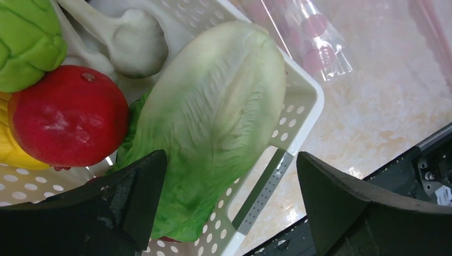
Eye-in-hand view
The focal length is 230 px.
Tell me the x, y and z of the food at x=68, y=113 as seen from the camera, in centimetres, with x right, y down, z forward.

(-10.1, -0.9, 14.3)

